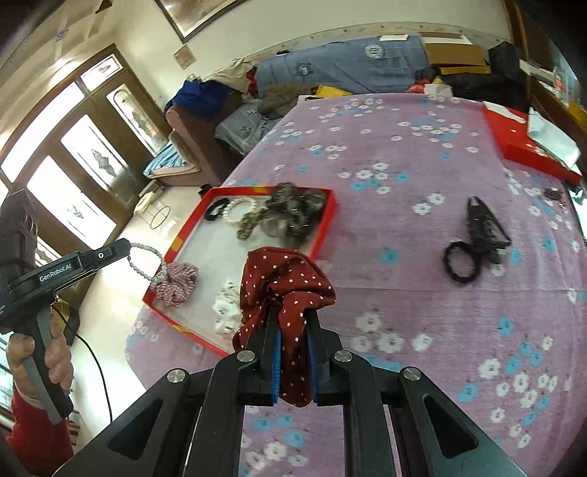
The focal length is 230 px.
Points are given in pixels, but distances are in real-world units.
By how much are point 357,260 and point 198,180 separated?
2238mm

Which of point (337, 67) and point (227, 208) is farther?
point (337, 67)

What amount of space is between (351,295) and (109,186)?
142.28 inches

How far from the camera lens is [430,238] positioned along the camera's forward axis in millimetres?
248

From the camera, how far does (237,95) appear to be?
161.0 centimetres

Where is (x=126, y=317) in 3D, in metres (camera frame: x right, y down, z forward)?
(-1.516, 0.595, 1.635)

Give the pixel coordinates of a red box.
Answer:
(525,150)

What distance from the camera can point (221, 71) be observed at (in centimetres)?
141.5

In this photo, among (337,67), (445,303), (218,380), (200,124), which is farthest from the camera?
(200,124)

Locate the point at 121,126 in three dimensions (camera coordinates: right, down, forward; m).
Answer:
(-2.493, -1.880, 2.231)

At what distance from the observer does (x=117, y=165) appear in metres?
2.43

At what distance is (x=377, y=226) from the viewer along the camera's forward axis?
28.7 cm

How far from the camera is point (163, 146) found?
2.97 m

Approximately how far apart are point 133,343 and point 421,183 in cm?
57.1

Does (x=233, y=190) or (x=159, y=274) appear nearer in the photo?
(x=159, y=274)

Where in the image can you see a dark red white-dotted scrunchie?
(286, 283)

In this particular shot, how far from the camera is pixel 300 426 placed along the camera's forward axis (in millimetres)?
184

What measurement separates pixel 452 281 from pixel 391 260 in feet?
0.27

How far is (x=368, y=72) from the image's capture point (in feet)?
3.54

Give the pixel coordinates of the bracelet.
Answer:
[147, 264]
